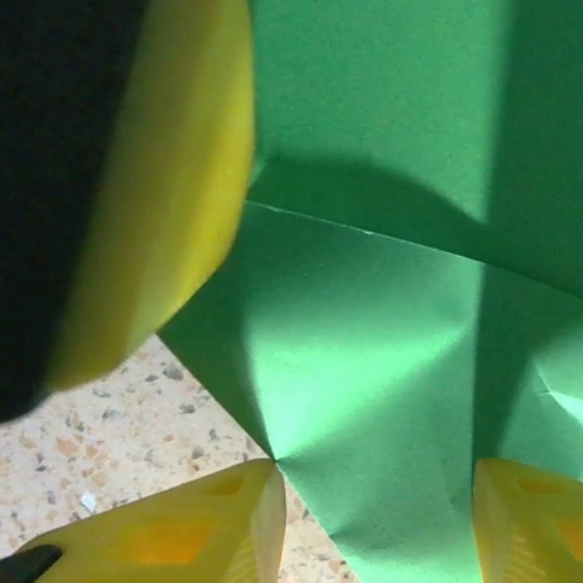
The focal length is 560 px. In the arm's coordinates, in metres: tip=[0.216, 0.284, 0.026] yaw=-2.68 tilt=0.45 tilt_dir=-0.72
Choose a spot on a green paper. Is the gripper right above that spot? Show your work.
Green paper: pixel (386, 361)
Where the gripper would land: (384, 474)
Offset right in the image ≈ 0.001 m
Offset up in the image ≈ 0.021 m
Image right, in the arm's axes = (cos(yaw), sin(yaw)) = (cos(-2.68), sin(-2.68)) = (-0.895, -0.445)
Image up, in the arm's axes = (-sin(yaw), cos(yaw)) = (0.445, -0.895)
Move = offset right × image right + offset up × image up = 0.001 × (-0.895, -0.445) + 0.021 × (0.445, -0.895) = (0.008, -0.019) m
Target = tip + move = (0.216, 0.284) + (0.008, -0.019) = (0.224, 0.265) m
Distance to move = √(0.008² + (-0.019)²) = 0.021 m
Lined up (within 0.02 m)? 0.021 ≥ 0.02, so no
